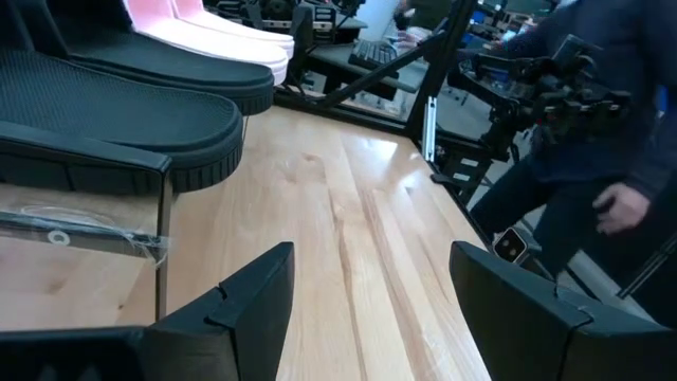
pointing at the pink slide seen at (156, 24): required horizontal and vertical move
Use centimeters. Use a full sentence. You point straight at the pink slide seen at (156, 24) after moving 18 centimetres left and 9 centimetres up.
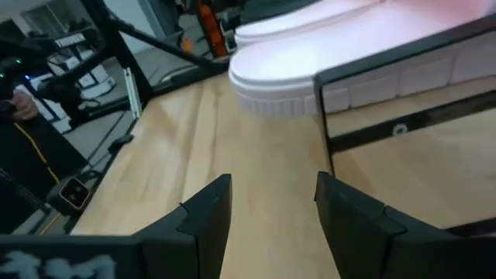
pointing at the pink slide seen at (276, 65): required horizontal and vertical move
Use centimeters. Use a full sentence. You point straight at the pink slide seen at (276, 65) after moving 1 centimetre right and 5 centimetres up.
